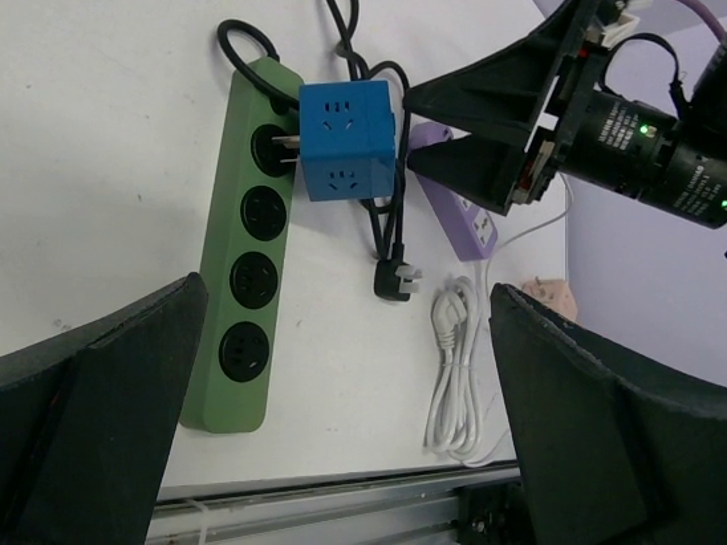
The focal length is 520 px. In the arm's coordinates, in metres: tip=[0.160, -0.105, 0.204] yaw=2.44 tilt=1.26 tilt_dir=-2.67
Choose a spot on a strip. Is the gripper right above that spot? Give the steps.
Strip: at (238, 293)
Going straight down, the gripper lands at: (66, 304)
Error right in the picture ≈ 0.087 m
Error up in the picture ≈ 0.010 m
Picture right, in the arm's axes = (cos(yaw), sin(yaw)) = (cos(2.44), sin(2.44)) = (-0.764, 0.645)
Picture up, in the arm's axes = (-sin(yaw), cos(yaw)) = (-0.645, -0.764)
Move = error right × picture right + error up × picture up = 0.087 × (-0.764, 0.645) + 0.010 × (-0.645, -0.764) = (-0.073, 0.048) m
New position = tip + move = (0.160, -0.105) + (-0.073, 0.048) = (0.087, -0.057) m
Distance to move = √((-0.073)² + 0.048²) = 0.087 m
Lined up (within 0.02 m)? 0.087 ≥ 0.02, so no
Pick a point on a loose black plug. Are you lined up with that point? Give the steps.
Loose black plug: at (396, 279)
Going straight down, the gripper lands at: (66, 304)
Error right in the picture ≈ 0.263 m
Error up in the picture ≈ 0.033 m
Picture right, in the arm's axes = (cos(yaw), sin(yaw)) = (cos(2.44), sin(2.44)) = (-0.764, 0.645)
Picture up, in the arm's axes = (-sin(yaw), cos(yaw)) = (-0.645, -0.764)
Move = error right × picture right + error up × picture up = 0.263 × (-0.764, 0.645) + 0.033 × (-0.645, -0.764) = (-0.222, 0.144) m
New position = tip + move = (0.160, -0.105) + (-0.222, 0.144) = (-0.062, 0.039) m
Distance to move = √((-0.222)² + 0.144²) = 0.265 m
Lined up (within 0.02 m)? 0.265 ≥ 0.02, so no
